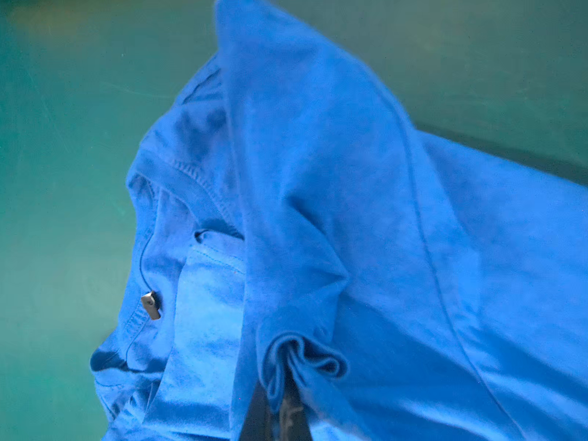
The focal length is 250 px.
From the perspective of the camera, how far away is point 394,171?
0.118 m

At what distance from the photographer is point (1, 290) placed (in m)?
0.218

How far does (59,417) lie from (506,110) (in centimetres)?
42.0

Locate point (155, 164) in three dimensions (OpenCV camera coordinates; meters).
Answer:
(-0.082, -0.031, 0.139)

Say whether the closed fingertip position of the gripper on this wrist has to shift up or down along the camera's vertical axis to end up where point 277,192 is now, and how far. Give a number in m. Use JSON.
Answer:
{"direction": "up", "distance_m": 0.065}

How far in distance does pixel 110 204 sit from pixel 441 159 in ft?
0.709

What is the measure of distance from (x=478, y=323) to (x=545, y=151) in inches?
3.14

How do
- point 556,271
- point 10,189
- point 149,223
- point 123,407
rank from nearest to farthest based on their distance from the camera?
point 556,271
point 149,223
point 123,407
point 10,189

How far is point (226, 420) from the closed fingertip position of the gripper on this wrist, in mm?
105

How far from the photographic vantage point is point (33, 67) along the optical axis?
0.175 meters

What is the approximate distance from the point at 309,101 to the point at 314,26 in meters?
0.047

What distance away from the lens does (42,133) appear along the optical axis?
18.2 cm

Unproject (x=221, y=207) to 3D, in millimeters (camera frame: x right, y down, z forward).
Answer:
(-42, -7, 138)

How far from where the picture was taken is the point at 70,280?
0.646ft

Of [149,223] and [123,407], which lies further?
[123,407]

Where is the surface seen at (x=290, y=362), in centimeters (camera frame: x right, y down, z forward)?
(-0.2, 4.6, 8.6)

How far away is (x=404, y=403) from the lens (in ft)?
0.425

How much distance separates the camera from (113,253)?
0.600 ft

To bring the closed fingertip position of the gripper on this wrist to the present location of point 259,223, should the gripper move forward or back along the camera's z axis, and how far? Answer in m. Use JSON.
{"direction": "forward", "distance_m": 0.026}

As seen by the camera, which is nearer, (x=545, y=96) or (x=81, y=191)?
(x=545, y=96)

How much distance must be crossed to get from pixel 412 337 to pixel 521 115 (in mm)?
110

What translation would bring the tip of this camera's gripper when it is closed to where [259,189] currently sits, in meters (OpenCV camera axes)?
(-0.008, -0.066, 0.027)

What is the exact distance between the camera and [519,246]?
0.387 ft

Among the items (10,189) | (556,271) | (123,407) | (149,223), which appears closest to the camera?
(556,271)

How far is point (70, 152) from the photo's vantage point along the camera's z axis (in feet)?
0.588

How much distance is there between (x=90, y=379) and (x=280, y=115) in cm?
27.2

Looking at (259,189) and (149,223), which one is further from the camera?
(149,223)
